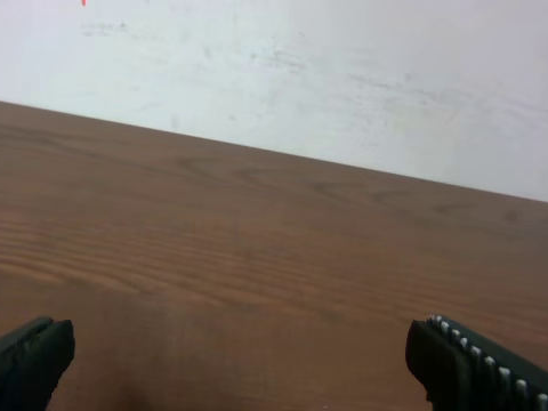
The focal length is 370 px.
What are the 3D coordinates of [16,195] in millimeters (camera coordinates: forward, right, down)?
(366, -270, -10)

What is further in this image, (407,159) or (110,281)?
(407,159)

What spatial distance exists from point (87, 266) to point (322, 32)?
43.4 cm

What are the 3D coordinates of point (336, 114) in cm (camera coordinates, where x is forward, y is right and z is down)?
(59.3, 9.6, -14.3)

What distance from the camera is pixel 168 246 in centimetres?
36.2

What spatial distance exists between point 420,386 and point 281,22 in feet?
1.526

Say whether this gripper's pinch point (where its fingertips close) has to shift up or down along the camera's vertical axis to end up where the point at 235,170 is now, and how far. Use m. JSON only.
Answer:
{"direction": "up", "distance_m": 0.084}

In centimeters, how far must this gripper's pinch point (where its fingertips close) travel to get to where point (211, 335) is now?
20.8

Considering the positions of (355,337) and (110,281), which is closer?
(110,281)

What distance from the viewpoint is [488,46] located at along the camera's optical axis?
1.843ft

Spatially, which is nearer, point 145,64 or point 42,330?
point 42,330

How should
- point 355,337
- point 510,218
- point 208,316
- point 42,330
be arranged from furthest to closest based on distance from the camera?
point 510,218 → point 355,337 → point 208,316 → point 42,330

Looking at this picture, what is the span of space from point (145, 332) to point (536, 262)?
512 mm

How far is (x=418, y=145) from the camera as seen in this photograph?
24.98 inches

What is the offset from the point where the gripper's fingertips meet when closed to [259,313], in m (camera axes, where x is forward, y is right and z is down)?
(0.225, -0.004, 0.059)

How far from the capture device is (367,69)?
1.840ft

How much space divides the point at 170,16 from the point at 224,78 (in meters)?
0.110

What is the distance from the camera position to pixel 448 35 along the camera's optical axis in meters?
0.548

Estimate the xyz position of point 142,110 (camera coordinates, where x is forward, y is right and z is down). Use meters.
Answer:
(0.563, -0.206, -0.149)

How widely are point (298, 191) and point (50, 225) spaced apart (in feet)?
1.024

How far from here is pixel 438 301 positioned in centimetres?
39.6

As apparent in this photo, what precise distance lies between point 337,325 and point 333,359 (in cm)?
3.6

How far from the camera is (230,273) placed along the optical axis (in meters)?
0.351

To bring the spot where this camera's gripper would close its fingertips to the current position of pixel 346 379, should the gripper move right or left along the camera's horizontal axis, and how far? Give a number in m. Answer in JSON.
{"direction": "right", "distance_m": 0.063}

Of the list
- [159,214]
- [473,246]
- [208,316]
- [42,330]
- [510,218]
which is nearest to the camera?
[42,330]

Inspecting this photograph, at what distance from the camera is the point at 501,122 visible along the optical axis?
2.059 ft

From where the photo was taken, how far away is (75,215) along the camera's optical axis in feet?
1.194
